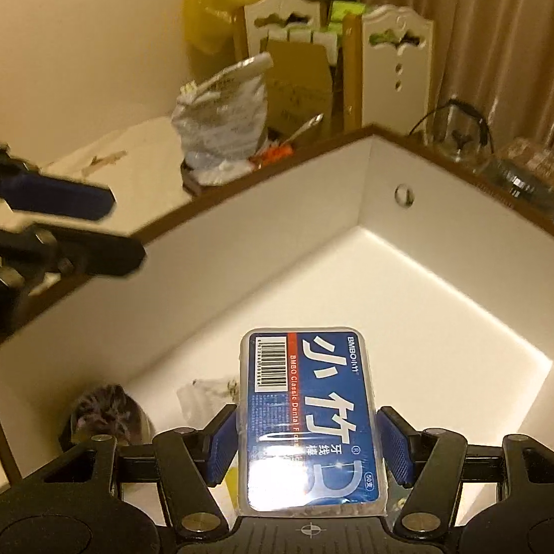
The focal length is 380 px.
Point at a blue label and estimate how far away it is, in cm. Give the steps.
Pixel: (310, 435)
Edge pixels: (247, 423), (370, 414)
Size in pixels = √((370 - 247)² + (423 - 414)²) = 123 px
True size ≈ 4.1 cm
Depth = focal length · true size / size in pixels = 380 · 4.1 / 123 = 12.7 cm
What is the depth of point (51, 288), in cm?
17.1
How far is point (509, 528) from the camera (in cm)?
4.9
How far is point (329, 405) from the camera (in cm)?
12.4
